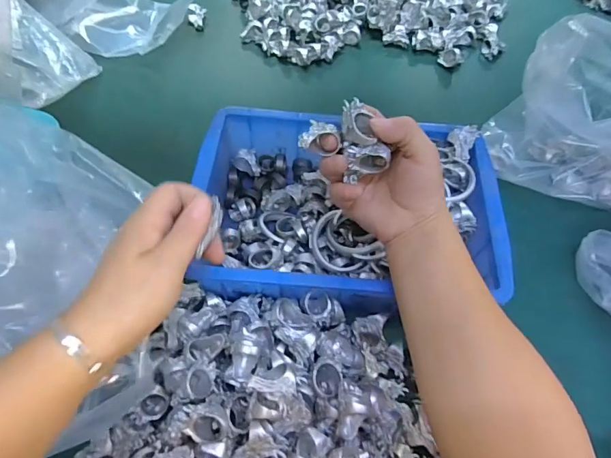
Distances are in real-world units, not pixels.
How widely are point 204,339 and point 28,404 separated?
0.494 feet

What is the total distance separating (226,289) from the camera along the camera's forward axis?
0.41 metres

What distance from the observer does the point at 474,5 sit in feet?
2.24

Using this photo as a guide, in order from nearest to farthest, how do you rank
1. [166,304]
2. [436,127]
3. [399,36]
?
1. [166,304]
2. [436,127]
3. [399,36]

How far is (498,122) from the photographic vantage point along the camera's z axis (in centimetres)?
56.2

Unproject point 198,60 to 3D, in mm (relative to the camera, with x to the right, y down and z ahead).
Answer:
(-163, -258, 643)

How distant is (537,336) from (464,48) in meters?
0.45

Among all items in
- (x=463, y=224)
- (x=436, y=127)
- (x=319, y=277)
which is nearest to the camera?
(x=319, y=277)

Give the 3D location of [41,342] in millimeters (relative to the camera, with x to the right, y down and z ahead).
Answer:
(-146, 63, 232)

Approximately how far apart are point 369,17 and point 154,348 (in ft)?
1.90

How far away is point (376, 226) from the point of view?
35.0cm

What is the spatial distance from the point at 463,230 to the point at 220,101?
39.3cm

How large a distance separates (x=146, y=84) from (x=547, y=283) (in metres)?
0.59

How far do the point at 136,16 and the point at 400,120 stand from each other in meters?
0.56

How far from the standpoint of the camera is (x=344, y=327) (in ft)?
1.30

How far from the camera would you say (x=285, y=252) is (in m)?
0.43

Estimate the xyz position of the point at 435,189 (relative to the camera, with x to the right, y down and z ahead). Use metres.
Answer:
(0.100, -0.031, 0.323)

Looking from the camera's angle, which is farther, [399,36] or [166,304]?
[399,36]

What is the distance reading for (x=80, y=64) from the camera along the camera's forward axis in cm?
57.2

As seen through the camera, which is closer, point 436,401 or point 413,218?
point 436,401

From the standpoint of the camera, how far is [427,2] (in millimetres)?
681

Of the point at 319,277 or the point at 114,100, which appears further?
the point at 114,100

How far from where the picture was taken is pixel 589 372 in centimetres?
44.0
